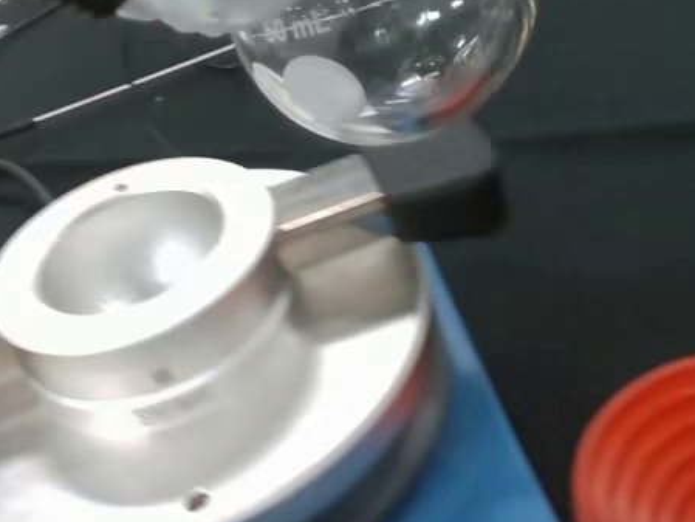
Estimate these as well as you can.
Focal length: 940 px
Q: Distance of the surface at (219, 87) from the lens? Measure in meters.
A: 0.560 meters.
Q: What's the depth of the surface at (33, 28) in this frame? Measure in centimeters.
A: 70.1 centimeters.
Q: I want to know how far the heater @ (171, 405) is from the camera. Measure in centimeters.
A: 22.2 centimeters.
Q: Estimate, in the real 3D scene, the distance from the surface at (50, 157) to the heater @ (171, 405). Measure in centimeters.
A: 36.0 centimeters.
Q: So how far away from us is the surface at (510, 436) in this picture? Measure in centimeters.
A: 24.7 centimeters.
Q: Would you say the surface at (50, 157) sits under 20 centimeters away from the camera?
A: No.
